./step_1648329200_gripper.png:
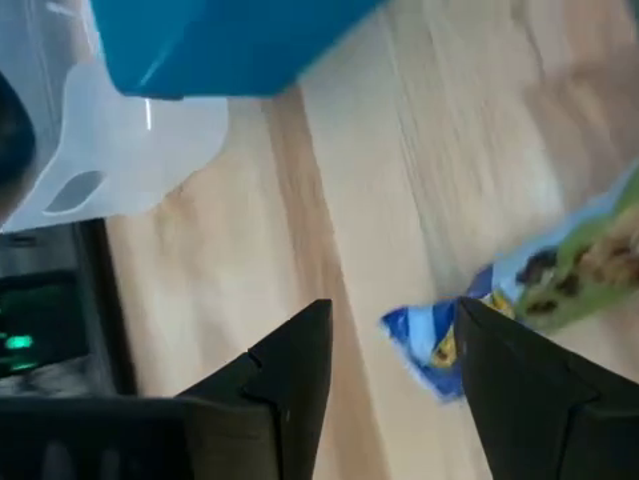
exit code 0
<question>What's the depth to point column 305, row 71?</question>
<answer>The camera is 0.203 metres from point column 305, row 71.</answer>
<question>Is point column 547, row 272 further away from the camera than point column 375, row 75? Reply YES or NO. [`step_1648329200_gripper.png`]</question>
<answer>NO</answer>
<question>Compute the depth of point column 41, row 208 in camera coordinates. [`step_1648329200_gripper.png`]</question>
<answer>Around 0.237 metres.</answer>
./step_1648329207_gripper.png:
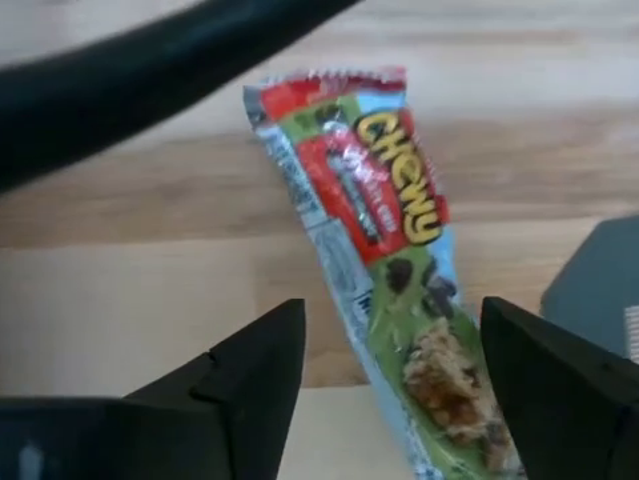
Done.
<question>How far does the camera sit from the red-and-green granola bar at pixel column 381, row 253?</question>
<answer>Maybe 0.110 metres.</answer>
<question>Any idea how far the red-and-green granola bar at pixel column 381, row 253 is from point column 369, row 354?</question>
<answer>That's roughly 0.027 metres.</answer>
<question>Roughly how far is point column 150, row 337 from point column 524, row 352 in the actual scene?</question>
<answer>Roughly 0.123 metres.</answer>
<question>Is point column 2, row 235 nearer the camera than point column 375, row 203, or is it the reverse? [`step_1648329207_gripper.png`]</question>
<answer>Point column 375, row 203 is nearer.</answer>
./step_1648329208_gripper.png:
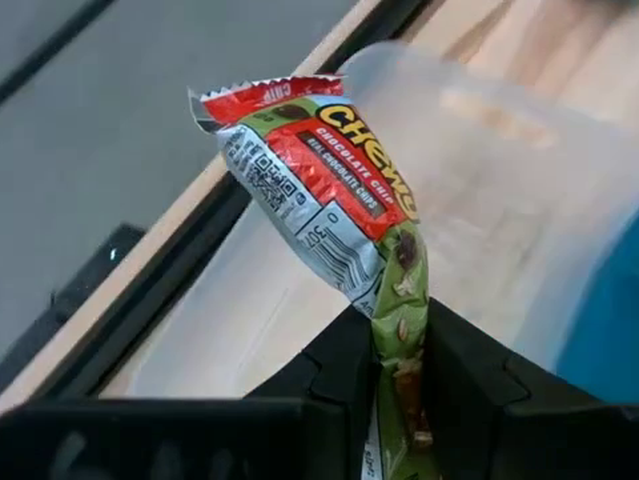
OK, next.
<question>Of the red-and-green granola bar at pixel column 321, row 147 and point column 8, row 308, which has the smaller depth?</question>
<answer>the red-and-green granola bar at pixel column 321, row 147</answer>
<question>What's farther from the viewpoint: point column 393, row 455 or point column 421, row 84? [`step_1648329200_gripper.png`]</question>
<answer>The more distant is point column 393, row 455.</answer>
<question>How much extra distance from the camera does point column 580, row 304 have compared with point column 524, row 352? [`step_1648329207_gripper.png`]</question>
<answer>Point column 580, row 304 is farther by 0.055 metres.</answer>
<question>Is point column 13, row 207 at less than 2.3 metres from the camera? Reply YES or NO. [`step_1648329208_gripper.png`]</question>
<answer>YES</answer>
